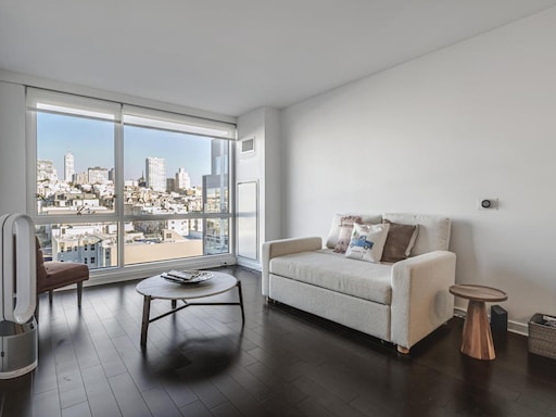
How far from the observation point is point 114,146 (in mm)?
4092

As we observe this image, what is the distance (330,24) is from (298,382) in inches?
107

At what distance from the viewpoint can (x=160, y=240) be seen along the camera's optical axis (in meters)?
4.52

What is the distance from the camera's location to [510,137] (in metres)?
2.66

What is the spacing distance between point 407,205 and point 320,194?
1.23 metres

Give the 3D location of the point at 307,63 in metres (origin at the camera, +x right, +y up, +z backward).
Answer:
(0.31, 1.56, -3.29)

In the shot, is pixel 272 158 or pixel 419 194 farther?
pixel 272 158

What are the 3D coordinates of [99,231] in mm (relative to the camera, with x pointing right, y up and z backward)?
(-2436, -314, -4034)

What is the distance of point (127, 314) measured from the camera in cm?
290

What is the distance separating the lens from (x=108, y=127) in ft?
13.3

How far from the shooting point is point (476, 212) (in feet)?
9.38

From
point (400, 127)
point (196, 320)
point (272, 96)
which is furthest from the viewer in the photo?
point (272, 96)

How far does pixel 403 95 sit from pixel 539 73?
1.10m

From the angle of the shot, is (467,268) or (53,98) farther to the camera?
(53,98)

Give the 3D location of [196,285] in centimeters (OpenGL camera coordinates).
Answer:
(-70, -65, -257)

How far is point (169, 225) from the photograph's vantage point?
15.1 ft

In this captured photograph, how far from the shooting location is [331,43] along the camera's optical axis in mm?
2882

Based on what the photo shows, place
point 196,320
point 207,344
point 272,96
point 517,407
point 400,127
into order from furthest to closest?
point 272,96 > point 400,127 > point 196,320 > point 207,344 > point 517,407

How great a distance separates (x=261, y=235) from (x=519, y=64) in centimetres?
349

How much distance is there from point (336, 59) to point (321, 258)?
2.08 meters

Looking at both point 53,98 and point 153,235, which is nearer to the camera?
point 53,98

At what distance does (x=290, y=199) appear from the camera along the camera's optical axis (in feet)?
15.5

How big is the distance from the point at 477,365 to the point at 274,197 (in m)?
3.23
